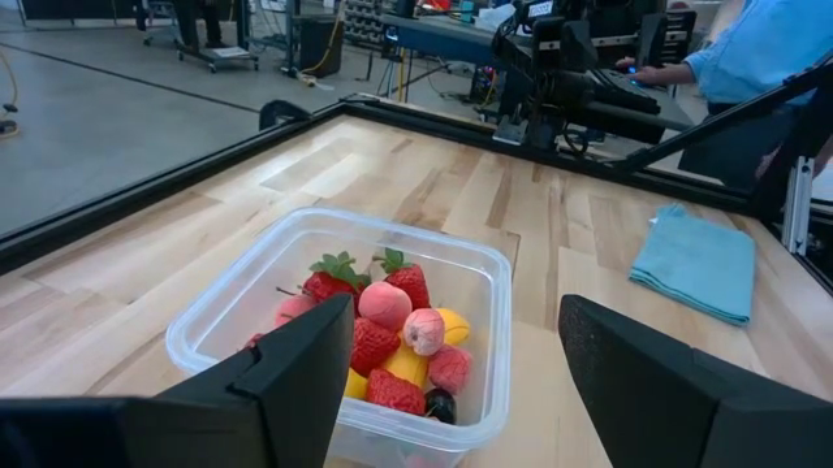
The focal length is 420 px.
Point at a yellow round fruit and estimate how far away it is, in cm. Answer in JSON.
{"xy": [458, 326], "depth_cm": 31.7}
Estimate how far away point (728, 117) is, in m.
0.674
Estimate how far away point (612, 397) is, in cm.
8.3
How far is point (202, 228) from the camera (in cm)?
40.5
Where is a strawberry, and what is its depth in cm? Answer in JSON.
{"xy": [406, 277], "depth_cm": 32.0}
